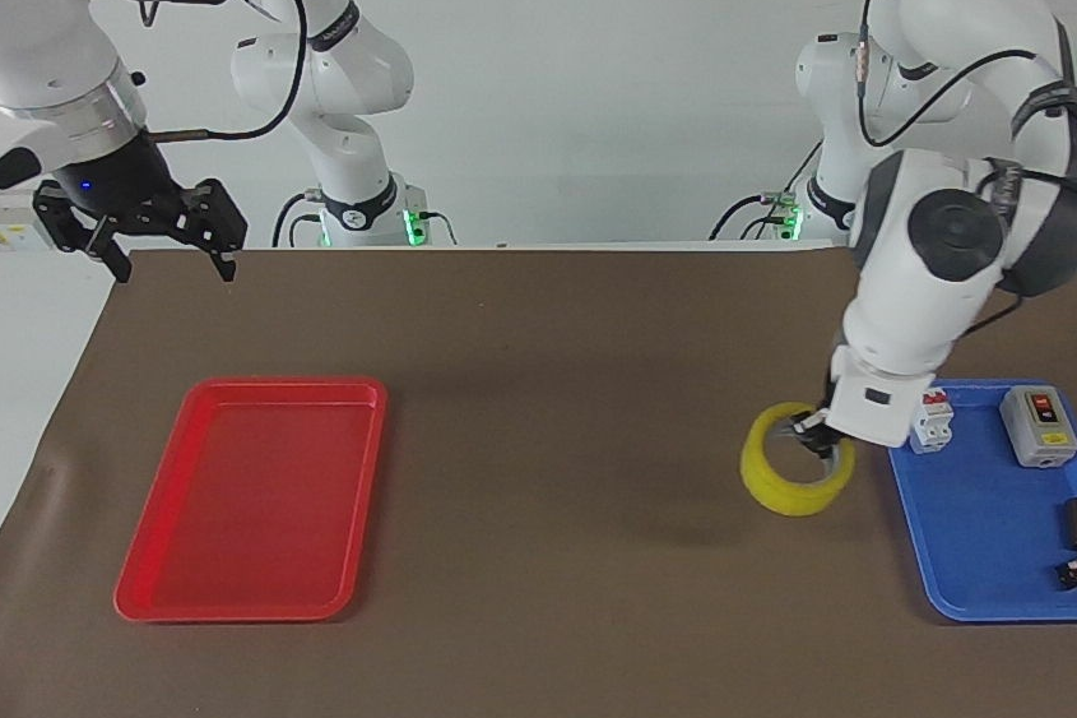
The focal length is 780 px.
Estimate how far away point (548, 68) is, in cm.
166.4
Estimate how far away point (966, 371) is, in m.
1.11
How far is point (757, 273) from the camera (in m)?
1.23
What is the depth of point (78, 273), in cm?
119.4
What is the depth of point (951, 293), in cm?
54.5
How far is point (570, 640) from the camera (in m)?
0.88
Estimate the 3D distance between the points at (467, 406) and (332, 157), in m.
0.45
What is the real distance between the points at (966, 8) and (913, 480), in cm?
54.4
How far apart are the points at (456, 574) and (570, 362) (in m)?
0.34
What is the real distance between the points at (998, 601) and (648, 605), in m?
0.41
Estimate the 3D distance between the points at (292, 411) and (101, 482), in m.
0.24
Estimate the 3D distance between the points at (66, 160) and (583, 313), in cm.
72.0
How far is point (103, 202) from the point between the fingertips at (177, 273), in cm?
13.2
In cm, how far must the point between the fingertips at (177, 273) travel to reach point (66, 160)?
18.4
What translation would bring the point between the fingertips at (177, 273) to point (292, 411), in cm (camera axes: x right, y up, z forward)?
-3.3, -13.0, 33.9
